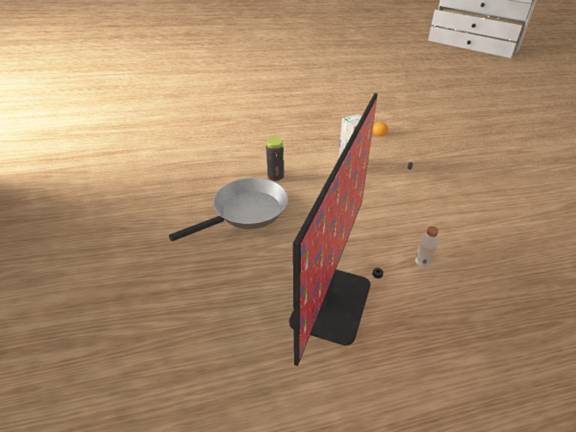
The monitor located at (327,249) lies at roughly 74.4 centimeters from the camera.
In this image, the depth of the point at (561,409) is roughly 78.7 centimeters.
The camera is separated from the jar located at (275,159) by 136.2 centimeters.
Between the bottle located at (427,247) and the pan located at (243,206), the one lying at greater depth is the pan.
Relative to the camera, the point at (422,259) sits at a depth of 108.6 centimeters.
The estimated depth of the point at (447,292) from the camera is 103.0 centimeters.
The segment joining the pan located at (243,206) and the monitor located at (327,249) has a length of 62.4 centimeters.
